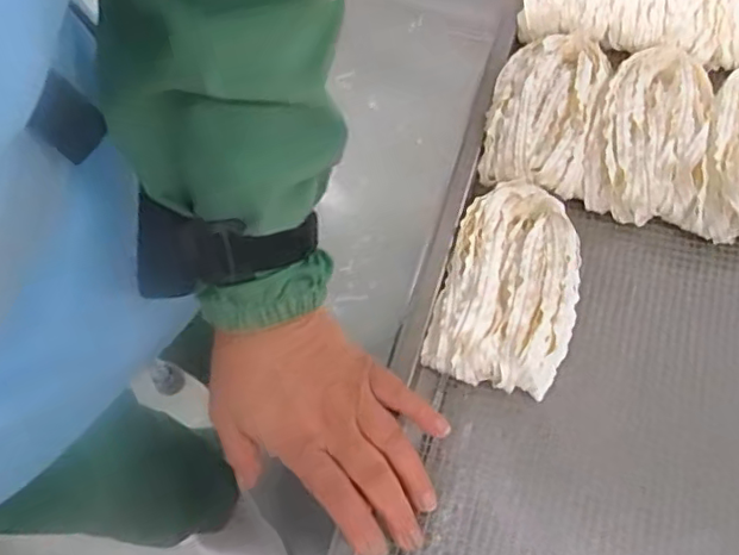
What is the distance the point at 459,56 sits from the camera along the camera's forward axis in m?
1.399

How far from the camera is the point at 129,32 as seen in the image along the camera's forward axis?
12.69 inches

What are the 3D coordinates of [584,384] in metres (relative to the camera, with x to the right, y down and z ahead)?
(0.144, 0.071, 0.440)

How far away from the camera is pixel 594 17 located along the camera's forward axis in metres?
0.541

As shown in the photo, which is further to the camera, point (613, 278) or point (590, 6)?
point (590, 6)

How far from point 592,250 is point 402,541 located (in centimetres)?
23.9

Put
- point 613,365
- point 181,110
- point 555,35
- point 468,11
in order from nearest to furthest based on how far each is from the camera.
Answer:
1. point 181,110
2. point 613,365
3. point 555,35
4. point 468,11

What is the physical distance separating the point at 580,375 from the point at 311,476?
7.35 inches

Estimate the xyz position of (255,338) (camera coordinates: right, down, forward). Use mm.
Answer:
(-65, 36, 406)

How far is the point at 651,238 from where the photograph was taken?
479mm

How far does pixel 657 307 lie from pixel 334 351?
230 millimetres

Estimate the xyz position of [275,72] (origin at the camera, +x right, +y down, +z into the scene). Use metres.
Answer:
(-0.044, -0.098, 0.337)

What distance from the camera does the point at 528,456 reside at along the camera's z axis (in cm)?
42.3

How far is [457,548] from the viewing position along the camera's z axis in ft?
1.319

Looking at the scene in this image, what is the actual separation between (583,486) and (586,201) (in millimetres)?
204

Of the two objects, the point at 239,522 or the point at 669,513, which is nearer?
the point at 669,513

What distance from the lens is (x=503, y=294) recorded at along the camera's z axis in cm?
44.4

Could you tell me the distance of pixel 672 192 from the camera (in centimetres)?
46.5

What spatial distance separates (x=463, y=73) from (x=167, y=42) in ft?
3.754

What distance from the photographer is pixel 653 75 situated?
1.699 ft

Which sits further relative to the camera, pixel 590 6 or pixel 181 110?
pixel 590 6

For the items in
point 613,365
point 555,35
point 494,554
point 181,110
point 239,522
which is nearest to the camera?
point 181,110

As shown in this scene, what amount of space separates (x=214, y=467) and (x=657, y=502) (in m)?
0.653
